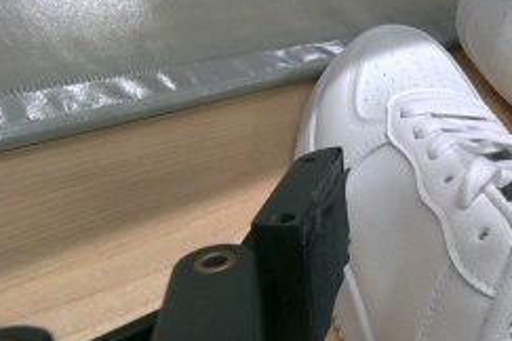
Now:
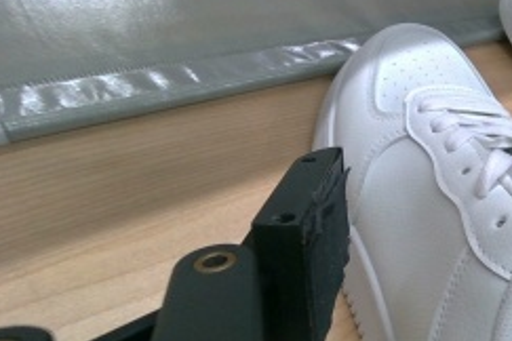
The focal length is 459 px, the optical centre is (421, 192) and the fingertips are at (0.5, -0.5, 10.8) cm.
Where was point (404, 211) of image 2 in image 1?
[385, 222]
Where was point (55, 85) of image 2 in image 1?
[22, 96]
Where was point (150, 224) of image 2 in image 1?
[122, 240]
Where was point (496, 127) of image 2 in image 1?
[481, 131]
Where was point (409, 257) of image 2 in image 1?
[391, 271]
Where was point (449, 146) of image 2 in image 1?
[432, 153]
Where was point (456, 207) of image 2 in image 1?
[437, 218]
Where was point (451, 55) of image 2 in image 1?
[437, 57]
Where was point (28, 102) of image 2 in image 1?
out of view
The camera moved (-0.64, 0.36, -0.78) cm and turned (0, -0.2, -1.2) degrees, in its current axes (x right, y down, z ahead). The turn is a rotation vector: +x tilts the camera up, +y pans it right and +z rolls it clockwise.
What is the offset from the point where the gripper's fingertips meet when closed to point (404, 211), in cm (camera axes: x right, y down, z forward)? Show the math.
Match in image 1: (385, 222)
Lens distortion: small
With the camera's turn undone = (385, 222) rotated by (0, 0.2, 1.2) degrees = (386, 221)
Parallax in x = 386 - 404 = -18 px
Pixels from centre = 386 - 421 = -35 px
Depth = (focal length * move right - pixels from centre * move ahead) / parallax = (459 * (-0.64) - (-35) * (-0.78)) / (-18) = (-293.76 - 27.3) / (-18) = -321.06 / (-18) = 17.8 cm
Right of the camera = (x - centre x) * depth / focal length = (404 - 421) * 17.8 / 459 = -0.7 cm
Down from the camera = (y - centre y) * depth / focal length = (211 - 192) * 17.8 / 459 = 0.7 cm
Offset = (right, down, depth) - fingertips = (-0.7, 0.7, 17.8) - (0.5, -0.5, 10.8) = (-1.2, 1.2, 7.0) cm
Would the fingertips close on that exact spot? no
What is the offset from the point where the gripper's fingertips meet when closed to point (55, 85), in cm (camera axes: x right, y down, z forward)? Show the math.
Match in image 1: (22, 96)
Lens distortion: small
With the camera's turn undone = (22, 96) rotated by (0, 0.2, 1.2) degrees = (27, 88)
Parallax in x = 27 - 55 = -28 px
Pixels from centre = 27 - 421 = -394 px
Depth = (focal length * move right - pixels from centre * move ahead) / parallax = (459 * (-0.64) - (-394) * (-0.78)) / (-28) = (-293.76 - 307.32) / (-28) = -601.08 / (-28) = 21.5 cm
Right of the camera ~ -17.3 cm
Down from the camera ~ -5.1 cm
Offset = (right, down, depth) - fingertips = (-17.3, -5.1, 21.5) - (0.5, -0.5, 10.8) = (-17.8, -4.6, 10.7) cm
Would the fingertips close on that exact spot? no
